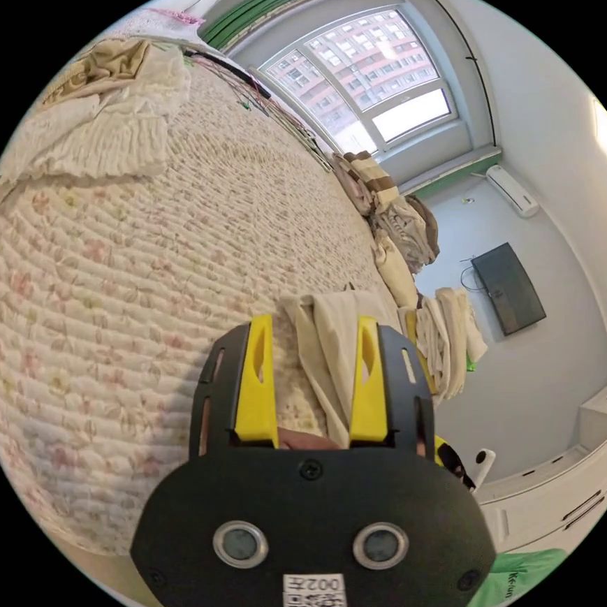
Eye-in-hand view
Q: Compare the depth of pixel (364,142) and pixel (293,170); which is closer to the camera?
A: pixel (293,170)
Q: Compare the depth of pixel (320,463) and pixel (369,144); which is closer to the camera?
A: pixel (320,463)
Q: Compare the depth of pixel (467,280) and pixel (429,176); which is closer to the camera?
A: pixel (467,280)
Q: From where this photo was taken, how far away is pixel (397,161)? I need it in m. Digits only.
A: 2.08
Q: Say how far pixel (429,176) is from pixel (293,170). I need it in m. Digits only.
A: 2.80
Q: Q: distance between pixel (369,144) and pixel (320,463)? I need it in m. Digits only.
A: 3.04
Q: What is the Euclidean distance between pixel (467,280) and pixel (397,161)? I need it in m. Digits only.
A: 1.80
